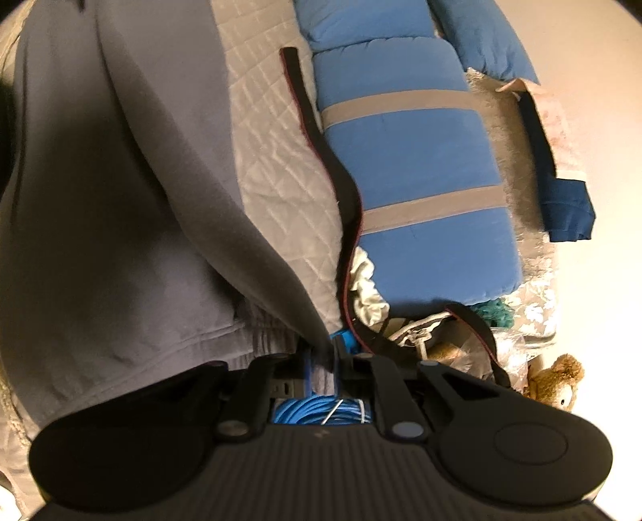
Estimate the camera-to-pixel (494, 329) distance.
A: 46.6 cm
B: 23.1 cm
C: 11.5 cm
A
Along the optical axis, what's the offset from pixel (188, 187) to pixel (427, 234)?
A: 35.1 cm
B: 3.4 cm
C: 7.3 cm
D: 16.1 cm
A
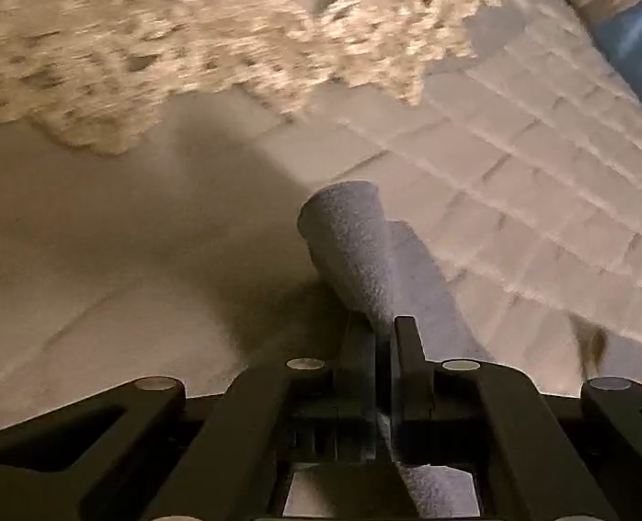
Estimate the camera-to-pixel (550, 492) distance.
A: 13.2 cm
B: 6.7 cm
B
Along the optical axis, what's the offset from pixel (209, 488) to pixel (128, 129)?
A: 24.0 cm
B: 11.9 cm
B
